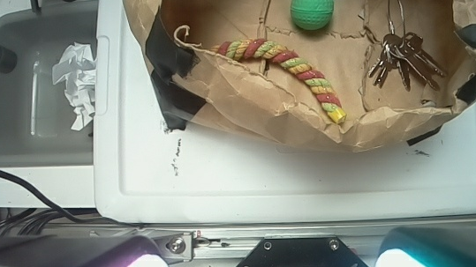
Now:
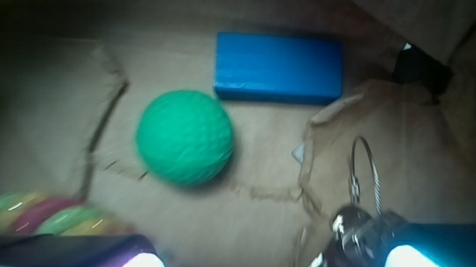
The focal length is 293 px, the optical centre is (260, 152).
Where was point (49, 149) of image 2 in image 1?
[244, 26]
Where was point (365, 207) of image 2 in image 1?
[398, 35]
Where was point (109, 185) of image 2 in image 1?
[275, 39]
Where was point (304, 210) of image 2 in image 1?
[367, 40]
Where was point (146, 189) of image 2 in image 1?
[292, 38]
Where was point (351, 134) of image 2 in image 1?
[386, 1]
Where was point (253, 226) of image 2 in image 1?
[344, 50]
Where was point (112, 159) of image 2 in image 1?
[274, 26]
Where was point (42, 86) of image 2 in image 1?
out of view
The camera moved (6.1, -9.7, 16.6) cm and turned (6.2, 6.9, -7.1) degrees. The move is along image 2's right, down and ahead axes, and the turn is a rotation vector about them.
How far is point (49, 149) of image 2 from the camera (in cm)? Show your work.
Same point in image 1: (244, 26)
Lens distortion: too large to triangulate
Depth by eye ~ 13.2 cm
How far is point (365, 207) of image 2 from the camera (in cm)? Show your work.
Same point in image 1: (398, 35)
Lens distortion: small
With the camera's turn undone = (398, 35) rotated by (-6.2, -6.9, 7.1) degrees = (364, 89)
Parallax in y = 89 - 207 = -118 px
Pixels from centre = 89 - 152 = -63 px
Depth = (focal length * move down - pixels from centre * move ahead) / parallax = (293 * (-9.7) - (-63) * 16.6) / (-118) = (-2842.1 - (-1045.8)) / (-118) = -1796.3 / (-118) = 15.2 cm
